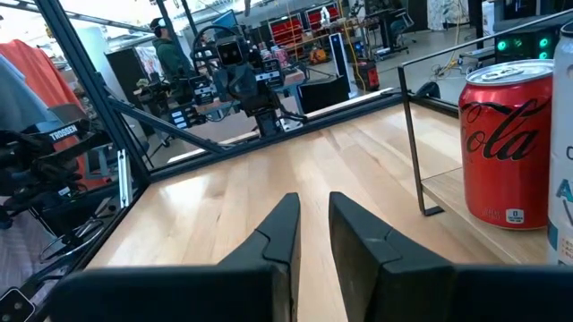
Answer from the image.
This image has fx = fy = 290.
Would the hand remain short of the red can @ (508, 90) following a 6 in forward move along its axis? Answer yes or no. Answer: no
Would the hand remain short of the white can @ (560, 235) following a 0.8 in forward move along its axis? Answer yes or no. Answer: yes
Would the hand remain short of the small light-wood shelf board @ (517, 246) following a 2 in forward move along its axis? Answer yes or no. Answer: yes
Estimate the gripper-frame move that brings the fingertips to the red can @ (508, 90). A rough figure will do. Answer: The fingertips will meet the red can @ (508, 90) after a gripper-frame move of 14 cm right, 3 cm up and 10 cm forward.
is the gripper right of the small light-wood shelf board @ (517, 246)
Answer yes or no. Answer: no
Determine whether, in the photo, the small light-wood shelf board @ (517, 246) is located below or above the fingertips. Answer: In the photo, the small light-wood shelf board @ (517, 246) is below the fingertips.
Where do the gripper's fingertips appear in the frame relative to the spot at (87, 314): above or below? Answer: In the frame, the gripper's fingertips are above the spot at (87, 314).
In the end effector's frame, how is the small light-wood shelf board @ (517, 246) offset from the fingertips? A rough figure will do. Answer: Move 16 cm right, 8 cm down and 8 cm forward.
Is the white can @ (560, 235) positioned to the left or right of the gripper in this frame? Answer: I'm going with right.
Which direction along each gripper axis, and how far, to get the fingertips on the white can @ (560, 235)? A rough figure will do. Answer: Measured from the fingertips in the tool frame, the white can @ (560, 235) lies 15 cm right, 4 cm down and 5 cm forward.
